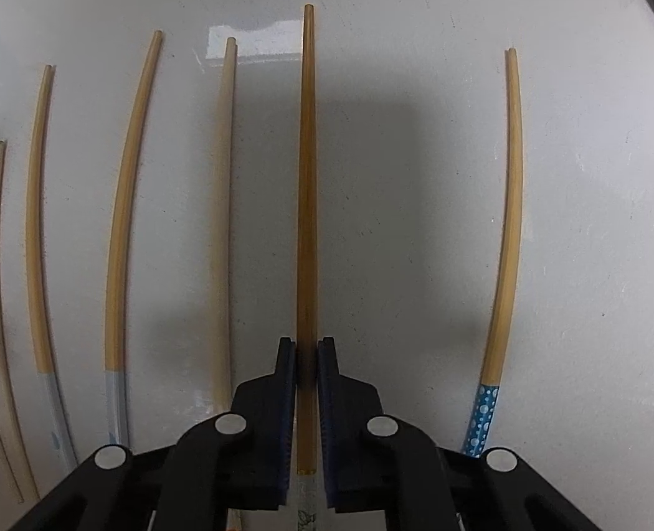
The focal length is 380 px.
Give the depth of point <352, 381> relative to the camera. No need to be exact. Approximately 10cm.
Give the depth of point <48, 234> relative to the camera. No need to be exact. Approximately 14cm.
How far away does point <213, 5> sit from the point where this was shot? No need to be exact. About 16cm.
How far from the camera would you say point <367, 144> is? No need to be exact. The depth is 15cm.
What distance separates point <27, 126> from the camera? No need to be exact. Around 15cm.
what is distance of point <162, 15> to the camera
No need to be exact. Somewhere near 16cm.
